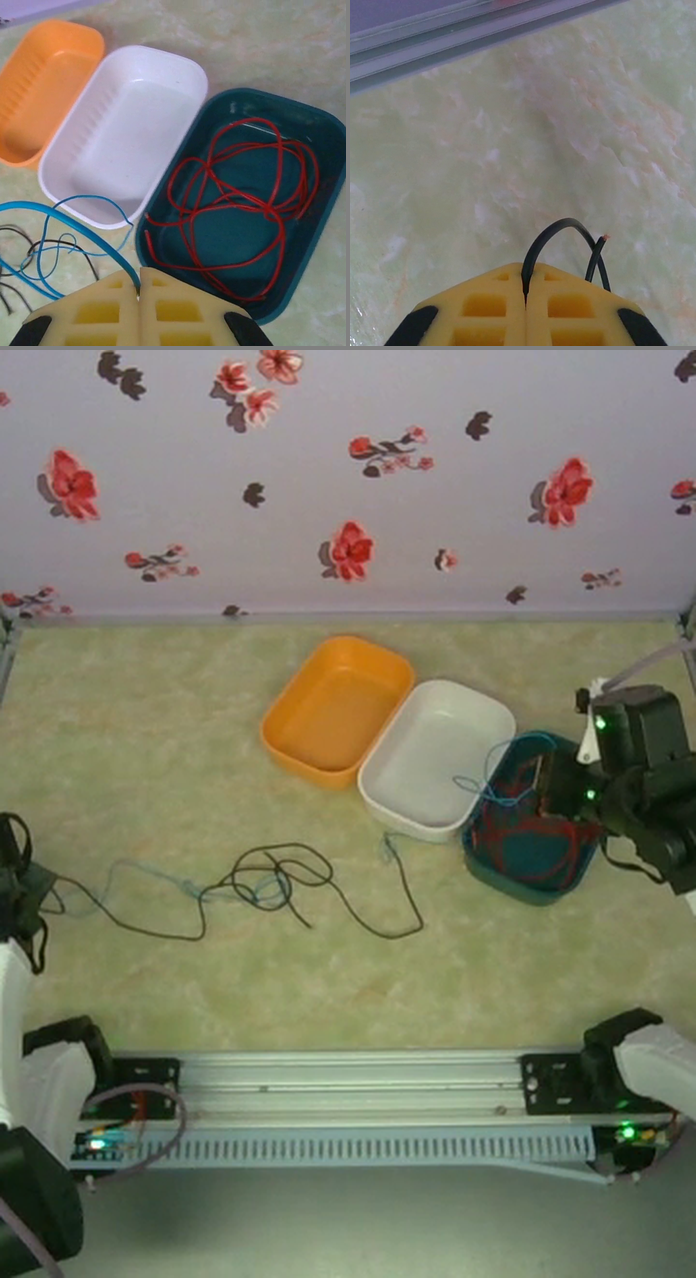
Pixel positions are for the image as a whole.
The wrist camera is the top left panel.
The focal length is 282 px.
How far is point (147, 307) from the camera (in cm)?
6.7
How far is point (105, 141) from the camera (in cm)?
43.3
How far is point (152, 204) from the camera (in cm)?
32.0
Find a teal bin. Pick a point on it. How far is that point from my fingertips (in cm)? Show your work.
Where the fingertips would meet: at (137, 283), depth ≈ 9.3 cm
Teal bin: at (332, 143), depth ≈ 30.3 cm
Ahead = object depth - fingertip depth = 30.3 - 9.3 = 21.0 cm
Right of the fingertips ≈ 21.7 cm
Down from the fingertips ≈ -6.9 cm
Straight-line distance = sqrt(ahead^2 + right^2 + down^2) = sqrt(21.0^2 + 21.7^2 + (-6.9)^2) = 31.0 cm
